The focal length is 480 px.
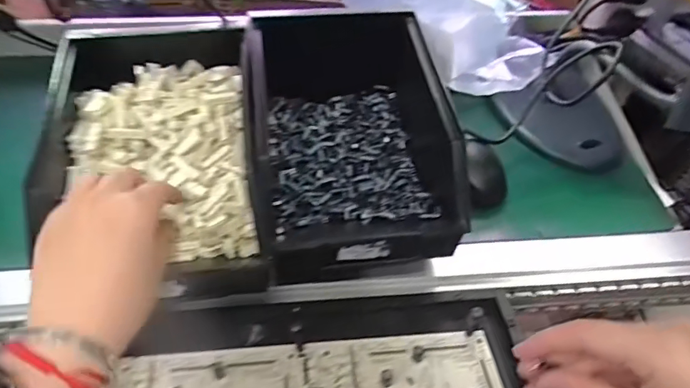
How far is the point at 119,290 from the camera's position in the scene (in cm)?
24.6

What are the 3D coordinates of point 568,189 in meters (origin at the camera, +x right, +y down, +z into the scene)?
(0.225, -0.005, 0.483)

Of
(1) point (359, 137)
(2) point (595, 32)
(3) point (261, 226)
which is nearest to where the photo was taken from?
(3) point (261, 226)

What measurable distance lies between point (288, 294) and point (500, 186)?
0.225m

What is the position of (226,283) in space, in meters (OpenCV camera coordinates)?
(-0.084, 0.063, 0.337)

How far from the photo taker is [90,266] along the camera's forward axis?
0.784 ft

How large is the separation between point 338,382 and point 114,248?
18.1 centimetres

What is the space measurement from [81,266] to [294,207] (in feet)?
0.634

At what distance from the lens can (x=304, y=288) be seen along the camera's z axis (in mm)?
388

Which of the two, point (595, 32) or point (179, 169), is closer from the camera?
point (179, 169)

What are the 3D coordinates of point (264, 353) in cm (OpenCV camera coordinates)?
(-6.0, 11.8, 35.2)

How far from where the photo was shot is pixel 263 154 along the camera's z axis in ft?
1.094

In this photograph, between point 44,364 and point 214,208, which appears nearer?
point 44,364

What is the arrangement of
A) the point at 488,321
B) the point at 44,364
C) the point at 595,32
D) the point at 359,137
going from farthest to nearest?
the point at 595,32 → the point at 359,137 → the point at 488,321 → the point at 44,364

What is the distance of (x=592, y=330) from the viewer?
0.237m

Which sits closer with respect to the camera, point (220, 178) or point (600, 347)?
point (600, 347)

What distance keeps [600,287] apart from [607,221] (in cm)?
7.6

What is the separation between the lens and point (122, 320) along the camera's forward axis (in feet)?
0.801

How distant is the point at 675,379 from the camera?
0.700ft

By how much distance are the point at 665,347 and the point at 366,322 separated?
0.667 feet

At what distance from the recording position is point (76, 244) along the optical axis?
24.3 cm

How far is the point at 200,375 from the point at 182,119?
0.203 metres

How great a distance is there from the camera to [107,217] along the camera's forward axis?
255mm
